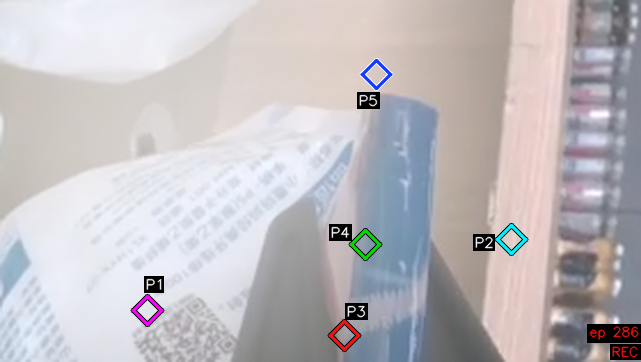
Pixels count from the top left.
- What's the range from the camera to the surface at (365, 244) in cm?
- approx. 8.8 centimeters
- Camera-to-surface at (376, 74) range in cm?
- approx. 56.5 centimeters
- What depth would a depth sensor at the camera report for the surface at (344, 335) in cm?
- approx. 8.6 centimeters
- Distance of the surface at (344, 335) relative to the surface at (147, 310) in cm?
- approx. 4.3 centimeters
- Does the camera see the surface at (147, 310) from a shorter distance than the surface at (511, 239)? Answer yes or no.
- yes
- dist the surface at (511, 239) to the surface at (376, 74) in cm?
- approx. 24.6 centimeters
